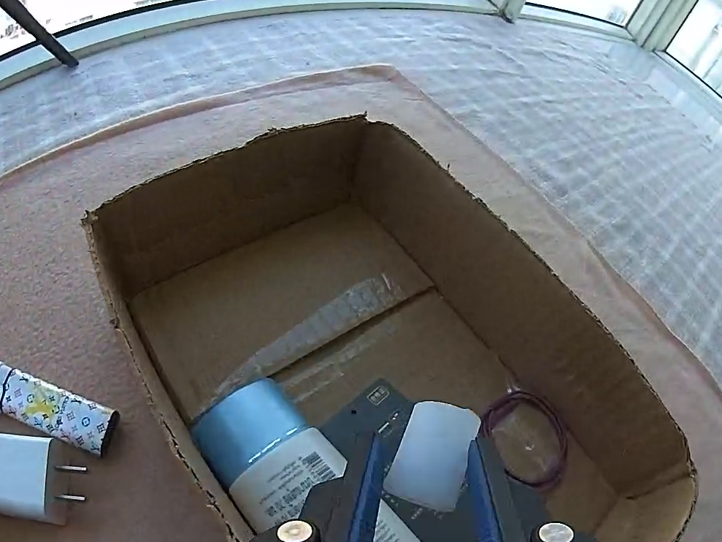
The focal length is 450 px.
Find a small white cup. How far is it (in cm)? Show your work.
Pixel: (432, 451)
Opposite edges: (416, 504), (452, 405)
Apparent span = √((452 − 416)² + (504 − 405)²) = 105 px
Real span ≈ 2.9 cm
Distance = focal length × real span / apparent span = 450 × 2.9 / 105 = 12.4 cm
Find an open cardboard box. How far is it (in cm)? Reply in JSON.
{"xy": [571, 303], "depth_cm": 20.3}
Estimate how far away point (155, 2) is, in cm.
33.5
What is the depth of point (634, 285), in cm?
33.5
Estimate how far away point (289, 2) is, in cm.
43.1
